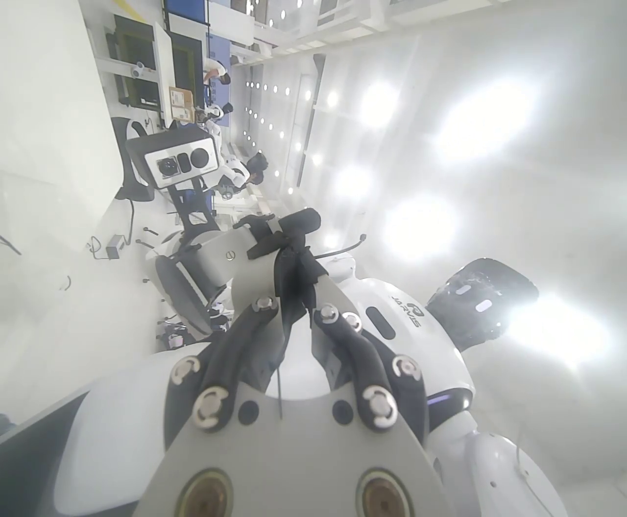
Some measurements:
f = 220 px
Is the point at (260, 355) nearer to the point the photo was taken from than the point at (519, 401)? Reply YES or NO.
YES
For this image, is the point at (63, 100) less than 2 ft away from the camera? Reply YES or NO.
YES
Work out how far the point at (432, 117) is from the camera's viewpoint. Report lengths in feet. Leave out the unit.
11.5
